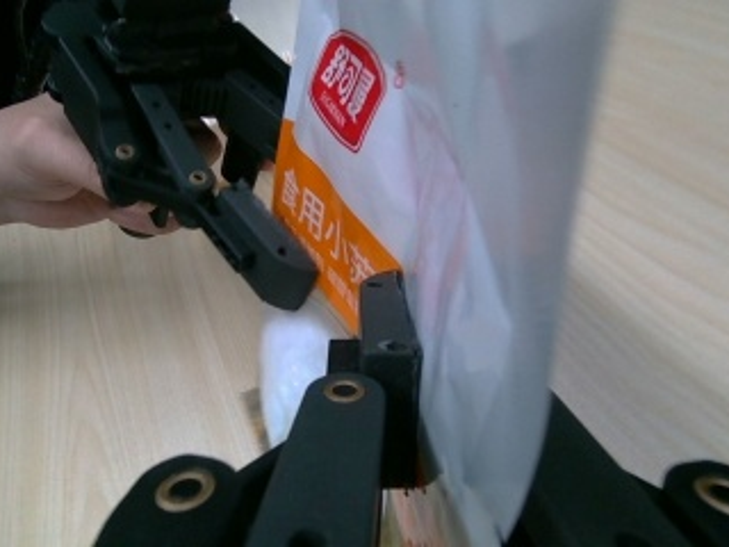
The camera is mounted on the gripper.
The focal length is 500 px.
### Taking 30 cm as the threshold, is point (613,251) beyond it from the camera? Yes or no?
No

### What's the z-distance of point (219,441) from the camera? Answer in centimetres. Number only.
22.5

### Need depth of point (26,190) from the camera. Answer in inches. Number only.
9.3

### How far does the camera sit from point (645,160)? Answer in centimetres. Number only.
26.8

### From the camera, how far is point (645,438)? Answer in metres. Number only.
0.183

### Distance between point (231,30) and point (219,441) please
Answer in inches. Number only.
7.0

